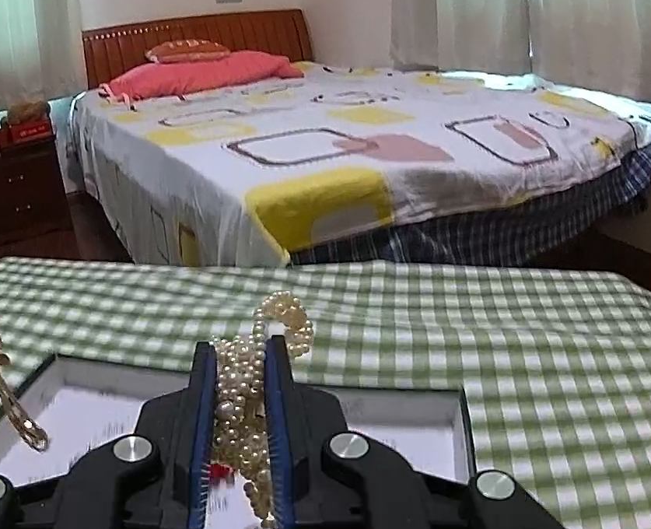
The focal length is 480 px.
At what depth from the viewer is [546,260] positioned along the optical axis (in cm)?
105.1

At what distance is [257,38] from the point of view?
258.9cm

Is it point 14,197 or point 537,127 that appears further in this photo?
point 14,197

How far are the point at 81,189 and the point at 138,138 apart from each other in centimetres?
151.7

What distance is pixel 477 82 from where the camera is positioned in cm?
171.7

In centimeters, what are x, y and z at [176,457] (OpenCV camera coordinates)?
(-2.6, 3.5, 7.8)

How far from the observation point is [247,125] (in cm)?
102.6

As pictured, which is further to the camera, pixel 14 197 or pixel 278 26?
pixel 278 26

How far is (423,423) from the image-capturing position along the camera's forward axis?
32.7 cm

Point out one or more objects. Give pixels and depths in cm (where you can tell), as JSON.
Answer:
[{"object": "pearl necklace", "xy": [244, 406]}, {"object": "tray", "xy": [466, 410], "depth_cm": 29.9}]

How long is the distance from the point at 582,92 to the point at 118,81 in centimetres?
203.0

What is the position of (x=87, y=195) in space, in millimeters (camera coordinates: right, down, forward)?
(-1258, -364, 2296)

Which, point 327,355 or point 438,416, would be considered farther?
point 327,355

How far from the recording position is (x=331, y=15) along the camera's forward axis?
2.53 meters

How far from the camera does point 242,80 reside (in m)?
2.07

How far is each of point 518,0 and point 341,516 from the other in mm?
1908

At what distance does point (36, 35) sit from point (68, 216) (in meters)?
0.96

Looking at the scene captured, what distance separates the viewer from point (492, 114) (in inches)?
44.66
